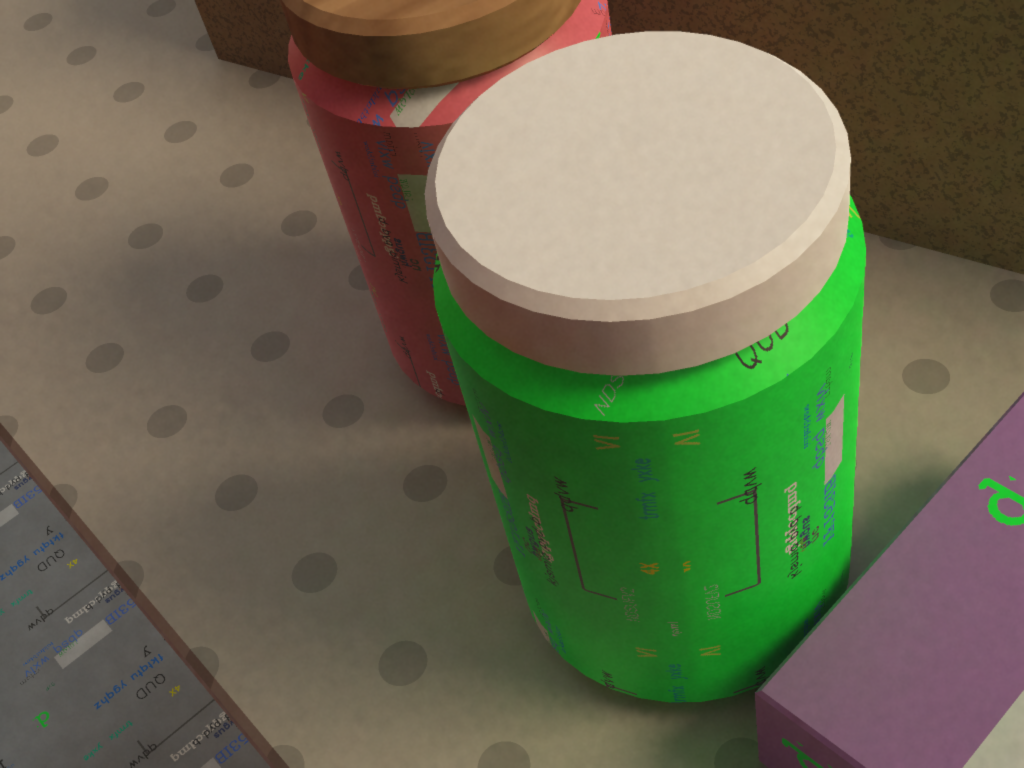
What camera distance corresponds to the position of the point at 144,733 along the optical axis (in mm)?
1190

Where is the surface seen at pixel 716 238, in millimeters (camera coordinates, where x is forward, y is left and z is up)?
(176, -27, 19)

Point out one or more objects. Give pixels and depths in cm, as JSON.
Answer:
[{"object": "jar", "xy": [659, 349], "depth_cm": 17.6}]

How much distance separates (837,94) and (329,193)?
144 mm

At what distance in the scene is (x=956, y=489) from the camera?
0.794 feet

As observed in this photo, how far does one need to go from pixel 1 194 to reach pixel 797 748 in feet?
0.95

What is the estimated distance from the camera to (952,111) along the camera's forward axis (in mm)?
286

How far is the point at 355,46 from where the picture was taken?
0.763 ft

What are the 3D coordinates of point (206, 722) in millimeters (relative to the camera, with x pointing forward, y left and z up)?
(1186, 274, -303)

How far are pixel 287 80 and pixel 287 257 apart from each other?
0.260 feet

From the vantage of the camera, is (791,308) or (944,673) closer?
(791,308)

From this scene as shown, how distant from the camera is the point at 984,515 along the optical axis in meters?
0.24

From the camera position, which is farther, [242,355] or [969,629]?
[242,355]

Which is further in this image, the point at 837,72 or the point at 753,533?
the point at 837,72

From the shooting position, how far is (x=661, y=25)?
1.023 feet

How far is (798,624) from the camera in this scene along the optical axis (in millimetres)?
240

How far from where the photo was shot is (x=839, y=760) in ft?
0.71

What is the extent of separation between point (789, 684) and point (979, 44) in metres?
0.14
